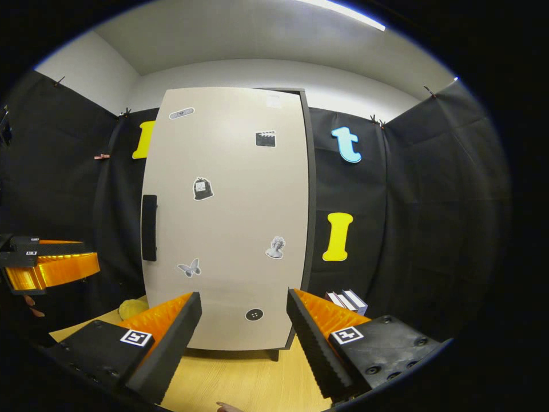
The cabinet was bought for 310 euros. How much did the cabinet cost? The cabinet cost 310 euros.
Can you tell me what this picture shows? A gripper with orange and black jaws faces a pale cabinet with stickers on its front, set against black fabric with colourful letters on it.
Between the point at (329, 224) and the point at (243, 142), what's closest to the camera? point at (243, 142)
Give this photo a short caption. Gripper facing a sticker-covered cabinet
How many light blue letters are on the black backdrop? There is one light blue letter.
